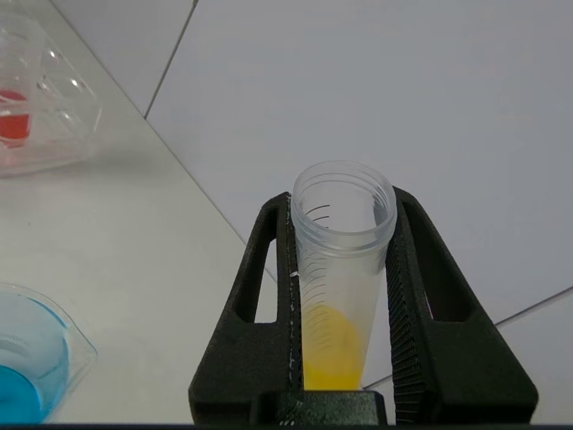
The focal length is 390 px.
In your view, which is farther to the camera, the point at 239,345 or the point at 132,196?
the point at 132,196

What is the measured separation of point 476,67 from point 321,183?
0.20 m

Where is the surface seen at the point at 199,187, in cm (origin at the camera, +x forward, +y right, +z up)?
(45.1, -9.9, 3.2)

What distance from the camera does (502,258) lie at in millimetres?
286

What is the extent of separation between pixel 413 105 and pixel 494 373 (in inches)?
10.04

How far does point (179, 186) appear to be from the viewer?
435 millimetres

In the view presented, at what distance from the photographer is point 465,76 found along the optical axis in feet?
0.86

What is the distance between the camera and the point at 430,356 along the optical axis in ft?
0.24

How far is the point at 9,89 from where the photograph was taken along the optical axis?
297 millimetres

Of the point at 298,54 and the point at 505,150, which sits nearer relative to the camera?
the point at 505,150

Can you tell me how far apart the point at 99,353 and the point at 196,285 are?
0.10m

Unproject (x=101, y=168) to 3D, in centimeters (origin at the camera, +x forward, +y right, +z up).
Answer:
(39.1, -18.2, 4.5)

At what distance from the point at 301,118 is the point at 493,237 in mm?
188

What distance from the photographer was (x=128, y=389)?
28.5cm

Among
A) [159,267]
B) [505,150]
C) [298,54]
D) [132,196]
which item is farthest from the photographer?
[132,196]

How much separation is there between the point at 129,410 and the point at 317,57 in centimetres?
30.5

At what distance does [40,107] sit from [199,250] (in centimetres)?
18.0

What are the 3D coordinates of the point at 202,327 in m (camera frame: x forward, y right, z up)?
(0.347, -0.074, -0.100)

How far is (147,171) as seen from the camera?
16.64 inches

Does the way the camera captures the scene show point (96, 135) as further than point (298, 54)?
Yes

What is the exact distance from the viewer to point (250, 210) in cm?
41.8

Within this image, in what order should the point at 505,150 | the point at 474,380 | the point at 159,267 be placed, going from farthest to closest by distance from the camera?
the point at 159,267
the point at 505,150
the point at 474,380

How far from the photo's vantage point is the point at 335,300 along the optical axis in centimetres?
11.9
